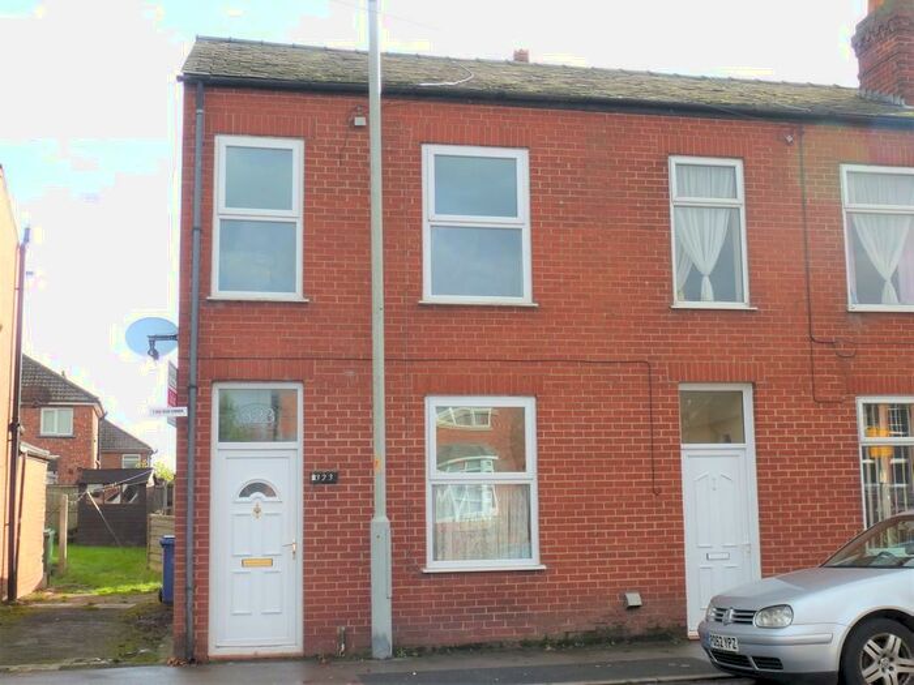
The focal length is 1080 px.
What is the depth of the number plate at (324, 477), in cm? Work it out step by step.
Endpoints: (310, 478), (338, 477)
True span ≈ 28.7 cm
Apparent span = √((338 - 310)² + (478 - 477)²) = 28 px
Distance from the camera = focal length · true span / apparent span = 1080 · 28.7 / 28 = 1107.0 cm
